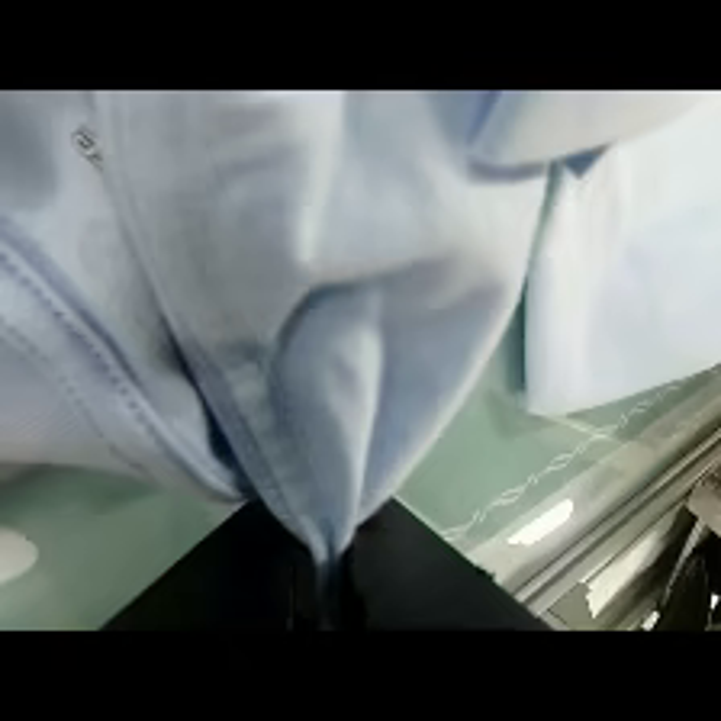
measured depth of pixel (609, 600) (cm) ... 48.9
distance between pixel (613, 561) and pixel (75, 519) (cm) ... 36.0
pixel (123, 506) depth from viewpoint (cm) ... 15.6
camera range to pixel (75, 548) (cm) ... 15.3
